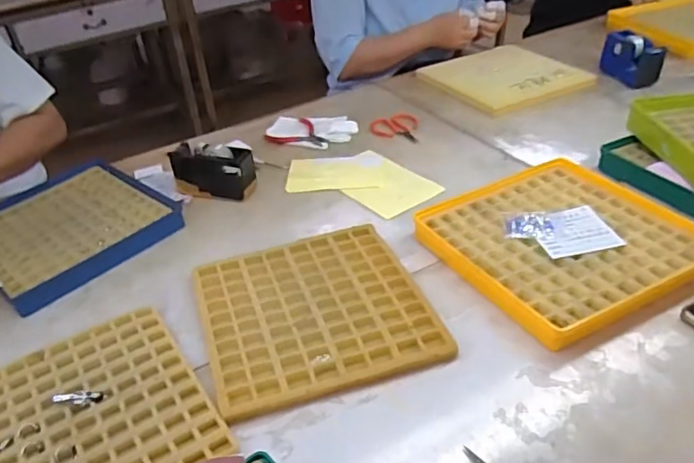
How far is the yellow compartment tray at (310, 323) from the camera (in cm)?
65.5
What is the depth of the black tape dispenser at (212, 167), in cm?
88.8
